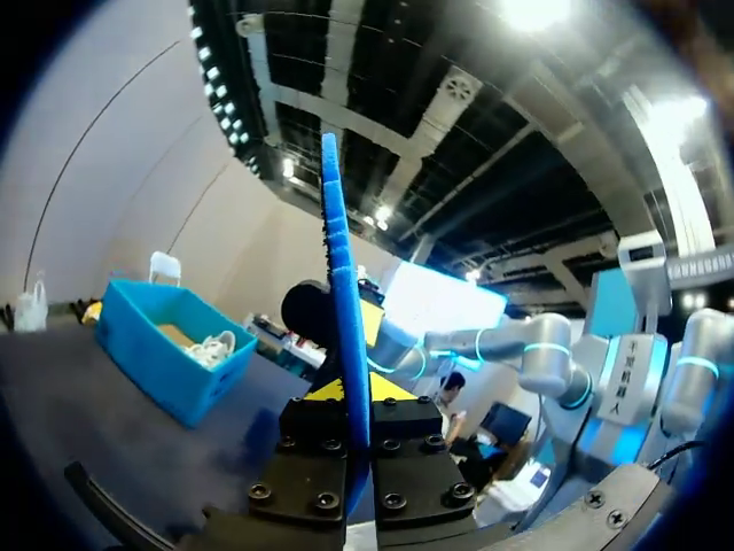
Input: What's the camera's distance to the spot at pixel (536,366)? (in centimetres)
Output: 40.2
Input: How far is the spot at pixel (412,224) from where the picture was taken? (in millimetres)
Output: 6288
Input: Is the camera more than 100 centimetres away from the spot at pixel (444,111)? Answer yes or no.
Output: yes
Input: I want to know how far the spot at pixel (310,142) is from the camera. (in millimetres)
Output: 5060
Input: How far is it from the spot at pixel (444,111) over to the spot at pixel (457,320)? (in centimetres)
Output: 321.1
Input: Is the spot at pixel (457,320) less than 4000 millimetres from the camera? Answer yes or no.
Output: yes
